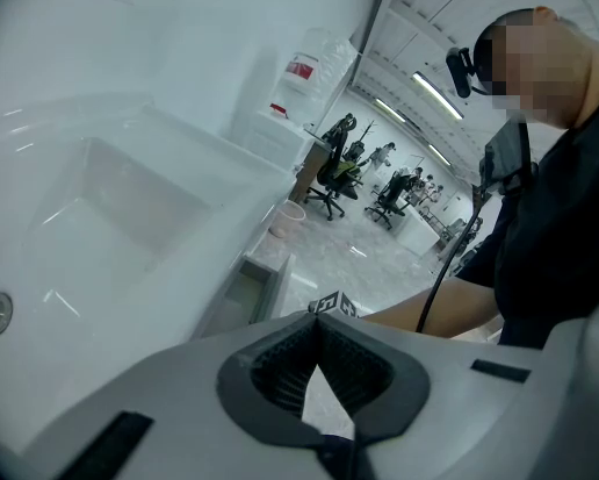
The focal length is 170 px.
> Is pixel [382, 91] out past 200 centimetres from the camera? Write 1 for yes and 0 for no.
1
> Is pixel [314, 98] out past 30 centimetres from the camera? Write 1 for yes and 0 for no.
1
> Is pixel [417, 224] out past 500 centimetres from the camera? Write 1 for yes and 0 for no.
0
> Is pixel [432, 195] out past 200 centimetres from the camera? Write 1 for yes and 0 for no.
1
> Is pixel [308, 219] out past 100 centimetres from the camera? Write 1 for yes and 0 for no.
1
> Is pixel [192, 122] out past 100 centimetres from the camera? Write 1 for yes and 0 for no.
0
